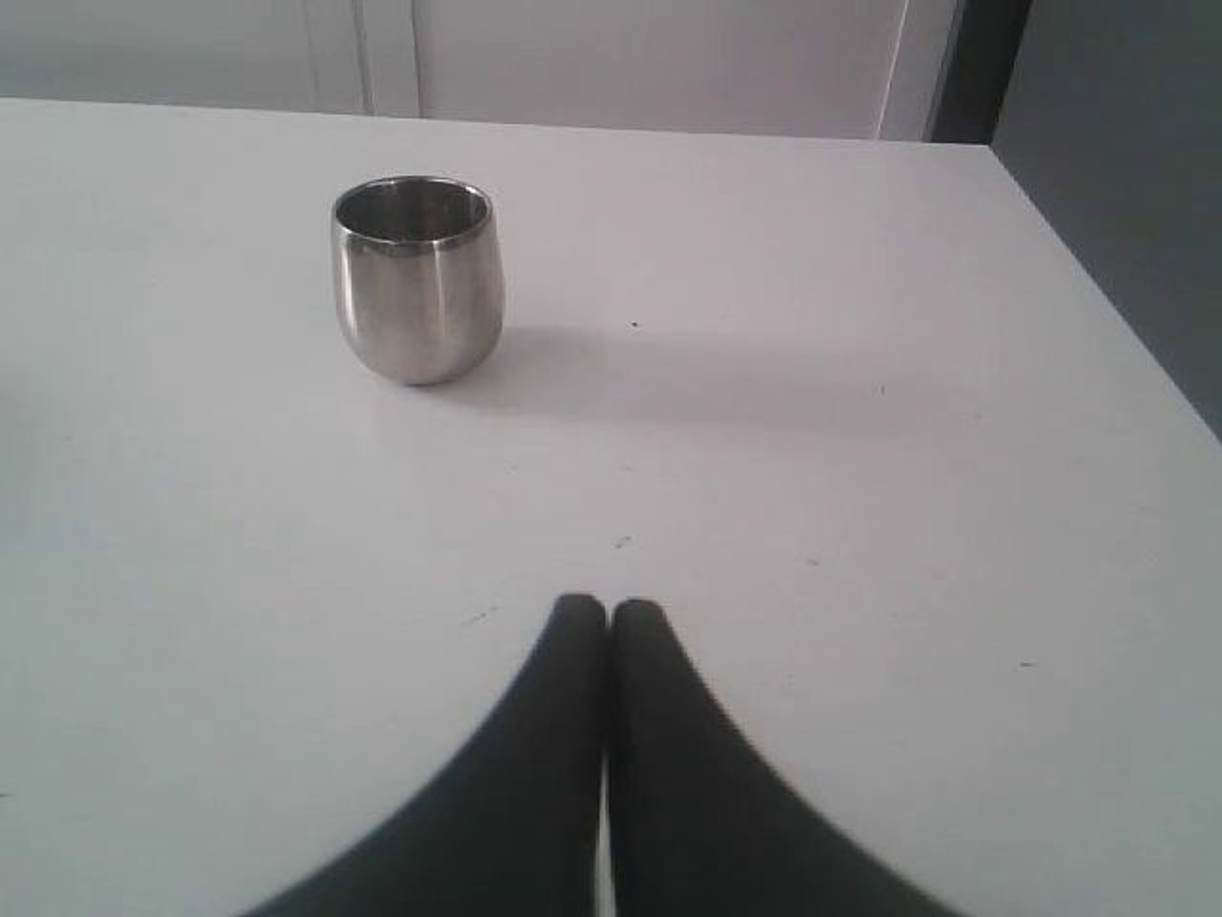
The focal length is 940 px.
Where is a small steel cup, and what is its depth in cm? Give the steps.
Position in the image: (409, 325)
Edges: (410, 176), (427, 382)
Size in the image = sqrt((427 - 410)^2 + (382 - 176)^2) = 207 px
Actual size: about 9.7 cm
Depth = focal length * actual size / size in the image = 940 * 9.7 / 207 = 44.0 cm
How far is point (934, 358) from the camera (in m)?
0.47
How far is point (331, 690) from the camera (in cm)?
30.1
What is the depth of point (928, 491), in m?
0.39
